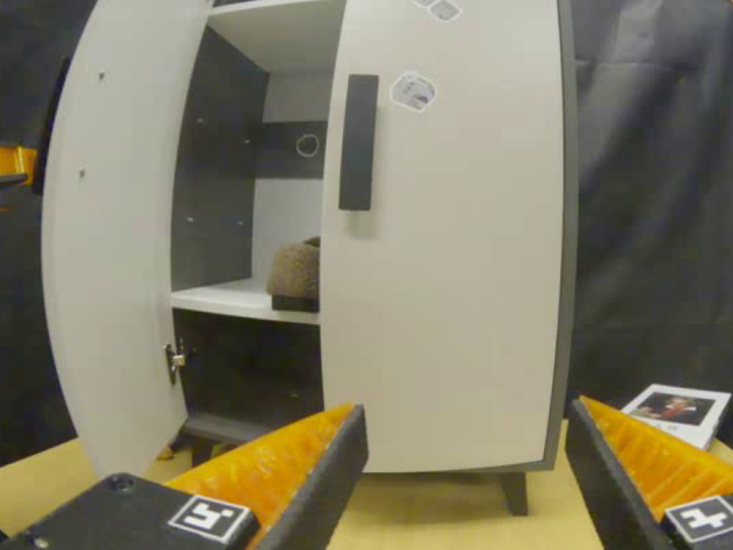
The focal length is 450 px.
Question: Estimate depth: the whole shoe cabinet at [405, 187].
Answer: ~42.4 centimetres

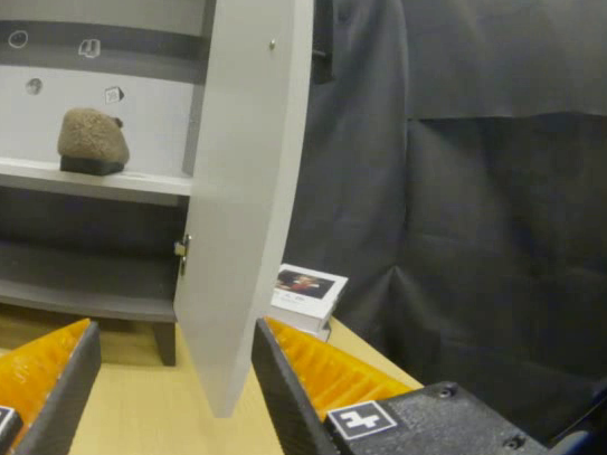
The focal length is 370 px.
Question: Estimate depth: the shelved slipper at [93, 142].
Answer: ~33.1 centimetres

